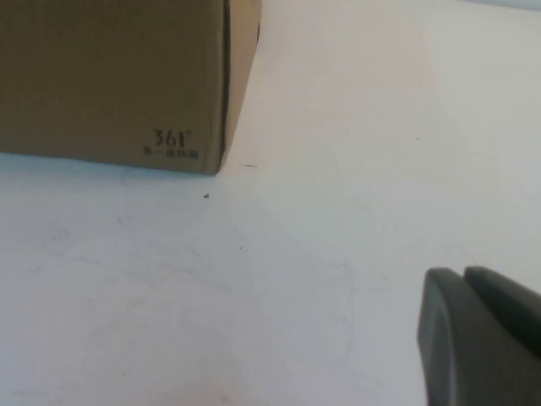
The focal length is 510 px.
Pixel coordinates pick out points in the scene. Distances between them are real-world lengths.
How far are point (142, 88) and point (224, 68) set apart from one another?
0.164 feet

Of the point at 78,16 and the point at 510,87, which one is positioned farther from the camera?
the point at 510,87

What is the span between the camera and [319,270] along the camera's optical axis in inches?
11.39

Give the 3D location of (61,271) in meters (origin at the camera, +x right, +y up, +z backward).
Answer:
(-0.109, -0.034, -0.275)

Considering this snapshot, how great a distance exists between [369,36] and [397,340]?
388 millimetres

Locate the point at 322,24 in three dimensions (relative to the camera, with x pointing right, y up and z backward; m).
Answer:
(0.065, 0.203, -0.564)

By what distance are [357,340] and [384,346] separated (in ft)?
0.04

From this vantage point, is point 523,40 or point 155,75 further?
point 523,40

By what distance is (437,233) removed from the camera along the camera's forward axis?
0.32 m

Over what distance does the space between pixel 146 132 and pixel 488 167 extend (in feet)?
0.82

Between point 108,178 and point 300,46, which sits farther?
point 300,46

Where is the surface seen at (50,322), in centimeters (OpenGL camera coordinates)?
(-10.4, -5.6, -25.0)

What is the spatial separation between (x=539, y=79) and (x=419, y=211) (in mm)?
268

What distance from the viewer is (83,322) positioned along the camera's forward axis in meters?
0.25

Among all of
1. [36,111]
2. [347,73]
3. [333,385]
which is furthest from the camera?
[347,73]

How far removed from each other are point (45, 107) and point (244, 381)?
20.3 cm

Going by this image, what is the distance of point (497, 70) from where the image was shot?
0.51 metres

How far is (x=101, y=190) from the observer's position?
12.95 inches

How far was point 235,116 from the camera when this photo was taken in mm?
361

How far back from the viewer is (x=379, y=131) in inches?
15.99

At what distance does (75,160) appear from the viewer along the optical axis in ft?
1.15

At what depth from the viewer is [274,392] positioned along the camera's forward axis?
9.09 inches

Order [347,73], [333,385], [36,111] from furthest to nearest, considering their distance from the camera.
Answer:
1. [347,73]
2. [36,111]
3. [333,385]
